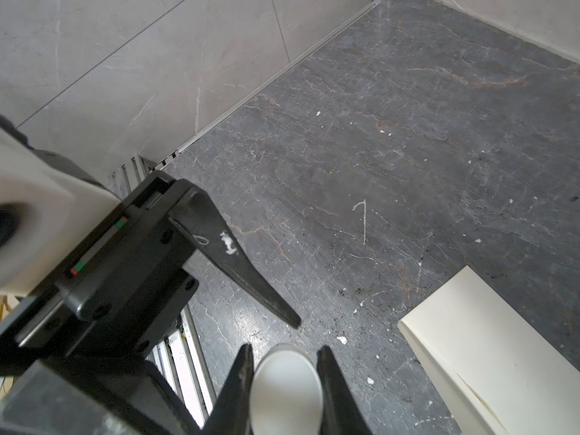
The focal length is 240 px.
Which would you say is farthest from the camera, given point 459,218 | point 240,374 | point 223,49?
point 223,49

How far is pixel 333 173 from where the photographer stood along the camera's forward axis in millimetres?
423

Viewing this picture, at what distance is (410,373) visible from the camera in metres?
0.291

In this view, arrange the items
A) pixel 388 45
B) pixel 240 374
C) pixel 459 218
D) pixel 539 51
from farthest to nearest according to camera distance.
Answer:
pixel 388 45, pixel 539 51, pixel 459 218, pixel 240 374

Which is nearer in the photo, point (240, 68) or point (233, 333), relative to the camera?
point (233, 333)

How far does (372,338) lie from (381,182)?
21.6 centimetres

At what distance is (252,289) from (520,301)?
0.341 m

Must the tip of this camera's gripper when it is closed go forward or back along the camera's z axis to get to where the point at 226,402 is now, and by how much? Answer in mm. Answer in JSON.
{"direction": "back", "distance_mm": 29}

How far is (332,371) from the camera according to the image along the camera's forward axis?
0.078 metres

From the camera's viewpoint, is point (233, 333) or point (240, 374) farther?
point (233, 333)

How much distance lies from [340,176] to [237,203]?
193 mm

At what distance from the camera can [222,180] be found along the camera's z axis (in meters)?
0.488

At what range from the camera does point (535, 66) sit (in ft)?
1.280

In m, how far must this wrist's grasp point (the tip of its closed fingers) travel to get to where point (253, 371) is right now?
0.017

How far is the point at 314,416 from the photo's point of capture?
6.1cm

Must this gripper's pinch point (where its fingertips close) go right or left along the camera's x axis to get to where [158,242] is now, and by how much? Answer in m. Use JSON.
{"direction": "left", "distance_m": 0.064}

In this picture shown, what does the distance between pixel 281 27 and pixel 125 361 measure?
654 millimetres

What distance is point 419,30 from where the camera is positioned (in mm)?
489

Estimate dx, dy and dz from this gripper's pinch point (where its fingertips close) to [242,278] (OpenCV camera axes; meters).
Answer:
(-0.021, -0.023, 0.022)

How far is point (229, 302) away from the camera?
1.275 ft

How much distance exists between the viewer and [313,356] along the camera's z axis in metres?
0.326

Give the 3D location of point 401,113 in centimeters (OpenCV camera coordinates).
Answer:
(19.5, -17.0, 42.8)

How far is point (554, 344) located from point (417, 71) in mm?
426

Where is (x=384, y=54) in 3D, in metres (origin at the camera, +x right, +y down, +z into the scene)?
(0.190, -0.308, 0.493)

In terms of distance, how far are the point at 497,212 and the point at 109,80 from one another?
0.690m

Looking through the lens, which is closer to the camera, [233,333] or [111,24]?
[233,333]

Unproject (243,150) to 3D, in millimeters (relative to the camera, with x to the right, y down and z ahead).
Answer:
(-97, -129, 503)
